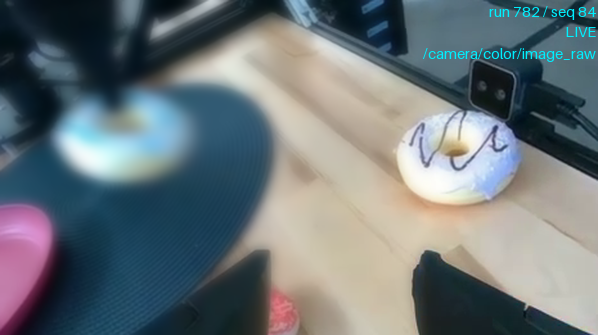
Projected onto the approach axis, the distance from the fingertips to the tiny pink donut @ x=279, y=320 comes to 4.5 inches.
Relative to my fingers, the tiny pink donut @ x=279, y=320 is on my left.
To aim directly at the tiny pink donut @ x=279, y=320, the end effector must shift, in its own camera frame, down.
